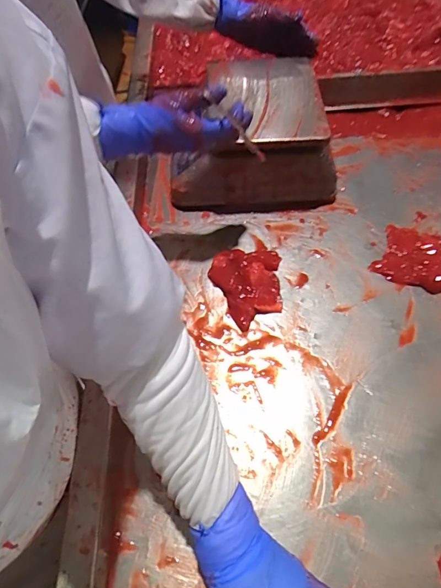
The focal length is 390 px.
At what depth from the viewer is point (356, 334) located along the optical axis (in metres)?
0.557

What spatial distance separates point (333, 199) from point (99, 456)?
551 mm

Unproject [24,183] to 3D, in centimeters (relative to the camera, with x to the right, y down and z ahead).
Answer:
(-10.1, -5.7, 21.3)

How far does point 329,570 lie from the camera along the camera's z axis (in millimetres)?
404

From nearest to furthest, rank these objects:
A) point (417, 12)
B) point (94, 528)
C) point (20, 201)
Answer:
point (20, 201) < point (94, 528) < point (417, 12)

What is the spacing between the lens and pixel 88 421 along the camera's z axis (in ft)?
1.545

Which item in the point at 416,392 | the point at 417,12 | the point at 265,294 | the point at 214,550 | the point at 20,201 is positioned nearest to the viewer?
the point at 20,201

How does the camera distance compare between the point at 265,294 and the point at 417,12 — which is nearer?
the point at 265,294

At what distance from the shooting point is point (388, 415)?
1.600 feet

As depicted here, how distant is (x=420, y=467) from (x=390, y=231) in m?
0.379

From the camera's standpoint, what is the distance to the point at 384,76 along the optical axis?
781mm

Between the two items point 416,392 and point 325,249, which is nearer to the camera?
point 416,392

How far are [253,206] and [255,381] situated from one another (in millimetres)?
317

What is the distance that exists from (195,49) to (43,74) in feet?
2.782

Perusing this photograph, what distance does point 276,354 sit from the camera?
1.777ft

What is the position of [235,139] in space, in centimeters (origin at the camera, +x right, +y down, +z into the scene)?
(2.3, -22.7, 59.7)

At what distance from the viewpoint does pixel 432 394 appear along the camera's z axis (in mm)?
497

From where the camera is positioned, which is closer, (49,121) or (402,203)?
(49,121)

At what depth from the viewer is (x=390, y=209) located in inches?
26.90

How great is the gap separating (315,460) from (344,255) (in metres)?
0.332

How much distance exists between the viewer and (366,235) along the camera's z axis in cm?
65.9

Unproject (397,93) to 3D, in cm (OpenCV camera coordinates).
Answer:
(35.6, -40.0, 79.7)

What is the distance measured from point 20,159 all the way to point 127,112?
311 mm
